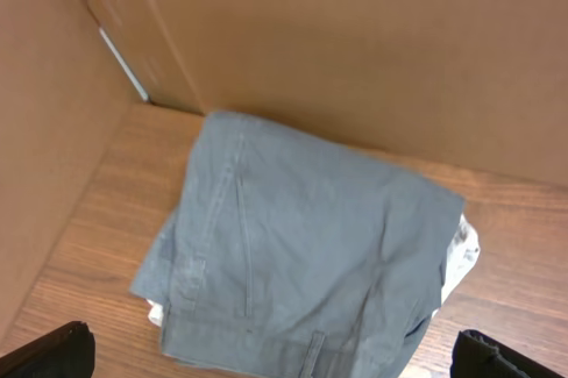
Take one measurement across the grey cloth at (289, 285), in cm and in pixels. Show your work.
Actual size ≈ 23.8 cm
Endpoints: (250, 374), (350, 151)
Size in pixels = √((350 − 250)² + (374 − 151)²) = 244 px
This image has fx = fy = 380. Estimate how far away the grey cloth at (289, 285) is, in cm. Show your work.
Distance from the camera = focal length × actual size / size in pixels = 380 × 23.8 / 244 = 37.1 cm
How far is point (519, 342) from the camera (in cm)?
39.6
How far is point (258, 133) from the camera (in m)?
0.389
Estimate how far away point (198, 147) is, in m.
0.387
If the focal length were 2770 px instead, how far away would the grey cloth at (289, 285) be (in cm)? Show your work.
Distance from the camera = focal length × actual size / size in pixels = 2770 × 23.8 / 244 = 270.2 cm
